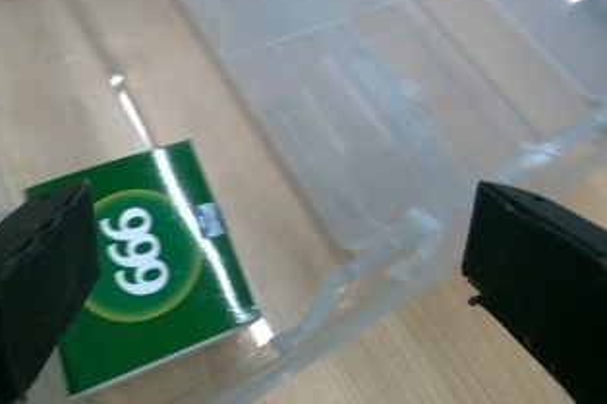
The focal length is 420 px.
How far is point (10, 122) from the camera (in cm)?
27.6
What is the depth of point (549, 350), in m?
0.073
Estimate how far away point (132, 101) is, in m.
0.296
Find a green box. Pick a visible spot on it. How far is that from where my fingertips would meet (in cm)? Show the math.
Where the fingertips would meet: at (276, 196), depth: about 11.2 cm
Green box: at (171, 298), depth: about 18.5 cm
Forward = object depth - fingertip depth = 18.5 - 11.2 = 7.3 cm
Right of the fingertips: about -4.0 cm
Down from the fingertips: about 4.9 cm
Straight-line distance = sqrt(forward^2 + right^2 + down^2) = sqrt(7.3^2 + (-4.0)^2 + 4.9^2) = 9.7 cm
